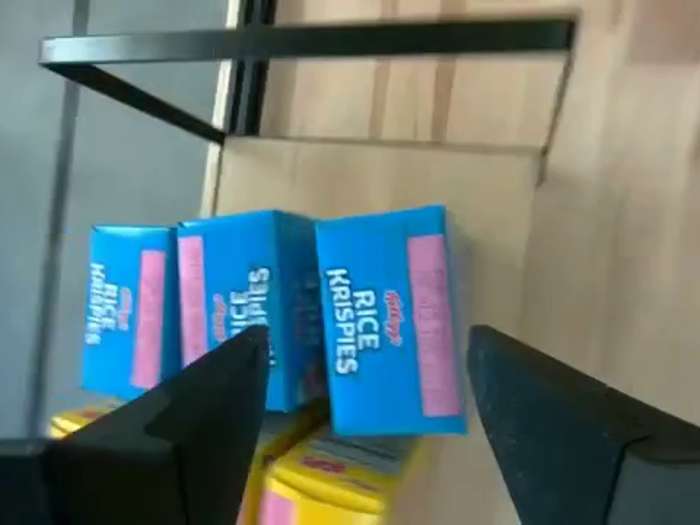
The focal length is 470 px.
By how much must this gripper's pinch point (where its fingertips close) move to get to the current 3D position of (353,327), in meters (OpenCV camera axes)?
(-0.005, 0.000, 0.038)

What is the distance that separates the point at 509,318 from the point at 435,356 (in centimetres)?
12.3

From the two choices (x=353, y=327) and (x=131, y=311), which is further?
(x=131, y=311)

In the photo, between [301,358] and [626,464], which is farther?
[301,358]

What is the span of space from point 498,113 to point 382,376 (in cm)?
21.5

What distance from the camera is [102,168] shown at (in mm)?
1537

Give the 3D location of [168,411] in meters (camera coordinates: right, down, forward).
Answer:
(-0.025, 0.020, 0.063)

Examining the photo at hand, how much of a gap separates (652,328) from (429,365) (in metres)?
0.190

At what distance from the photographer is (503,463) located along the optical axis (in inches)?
3.57

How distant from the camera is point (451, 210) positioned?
0.854 feet

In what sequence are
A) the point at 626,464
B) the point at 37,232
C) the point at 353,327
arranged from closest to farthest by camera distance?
the point at 626,464 < the point at 353,327 < the point at 37,232

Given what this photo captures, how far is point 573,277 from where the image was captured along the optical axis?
28.0cm

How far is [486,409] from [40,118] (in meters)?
2.010

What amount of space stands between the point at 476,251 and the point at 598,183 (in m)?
0.088

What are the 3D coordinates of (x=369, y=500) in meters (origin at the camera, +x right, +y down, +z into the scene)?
(0.006, 0.074, 0.145)

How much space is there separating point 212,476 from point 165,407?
13 mm

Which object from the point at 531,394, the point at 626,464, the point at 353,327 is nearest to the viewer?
the point at 626,464

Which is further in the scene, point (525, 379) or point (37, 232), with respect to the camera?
point (37, 232)

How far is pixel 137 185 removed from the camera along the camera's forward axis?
58.25 inches

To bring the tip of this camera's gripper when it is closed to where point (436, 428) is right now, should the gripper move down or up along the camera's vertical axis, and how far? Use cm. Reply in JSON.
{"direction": "down", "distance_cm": 2.9}

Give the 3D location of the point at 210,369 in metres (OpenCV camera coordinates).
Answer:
(-0.023, 0.018, 0.078)

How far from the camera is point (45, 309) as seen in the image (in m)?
1.616

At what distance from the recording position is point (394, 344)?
5.66 inches

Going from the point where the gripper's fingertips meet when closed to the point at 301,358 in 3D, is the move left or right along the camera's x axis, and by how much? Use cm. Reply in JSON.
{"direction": "left", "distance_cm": 2.3}

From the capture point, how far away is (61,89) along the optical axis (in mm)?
1619

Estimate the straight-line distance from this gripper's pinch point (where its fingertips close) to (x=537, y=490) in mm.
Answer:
43

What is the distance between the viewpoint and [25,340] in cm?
164.9
